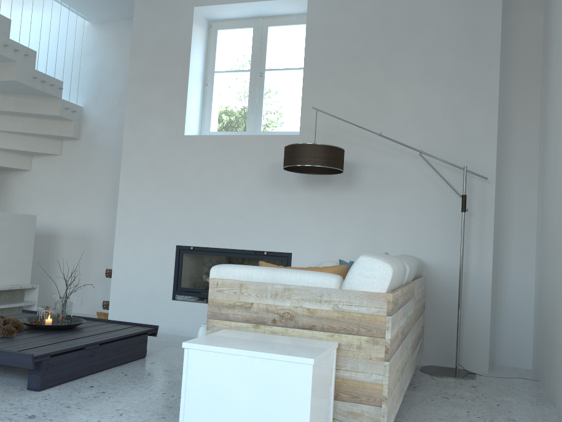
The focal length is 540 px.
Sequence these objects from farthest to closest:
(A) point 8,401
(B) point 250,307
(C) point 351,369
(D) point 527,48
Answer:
1. (D) point 527,48
2. (A) point 8,401
3. (B) point 250,307
4. (C) point 351,369

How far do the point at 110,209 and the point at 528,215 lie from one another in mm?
4129

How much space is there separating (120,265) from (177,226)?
0.70 meters

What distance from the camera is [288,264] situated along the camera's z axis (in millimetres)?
4665

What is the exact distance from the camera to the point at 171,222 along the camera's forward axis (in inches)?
199

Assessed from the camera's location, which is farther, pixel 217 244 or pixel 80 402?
pixel 217 244

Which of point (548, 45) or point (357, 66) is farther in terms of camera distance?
point (357, 66)

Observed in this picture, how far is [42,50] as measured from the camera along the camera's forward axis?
20.9ft

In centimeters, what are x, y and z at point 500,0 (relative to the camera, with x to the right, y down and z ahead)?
(174, -166, 428)

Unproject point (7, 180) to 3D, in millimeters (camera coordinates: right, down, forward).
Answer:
(-3172, -353, 6366)

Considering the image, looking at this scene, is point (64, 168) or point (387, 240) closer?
point (387, 240)

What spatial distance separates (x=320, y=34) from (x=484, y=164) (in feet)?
5.86

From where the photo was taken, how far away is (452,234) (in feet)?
14.0

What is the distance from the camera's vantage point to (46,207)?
20.2 ft

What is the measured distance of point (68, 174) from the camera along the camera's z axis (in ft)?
20.0

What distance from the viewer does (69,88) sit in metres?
6.20

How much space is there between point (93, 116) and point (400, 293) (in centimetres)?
469

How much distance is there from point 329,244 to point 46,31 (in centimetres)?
431

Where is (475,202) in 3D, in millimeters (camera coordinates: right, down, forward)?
(1512, -69, 4221)

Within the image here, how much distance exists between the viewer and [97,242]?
5913 mm

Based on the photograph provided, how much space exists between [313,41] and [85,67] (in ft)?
9.38

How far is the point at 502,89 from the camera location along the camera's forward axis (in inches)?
181

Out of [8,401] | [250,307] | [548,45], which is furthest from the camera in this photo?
[548,45]
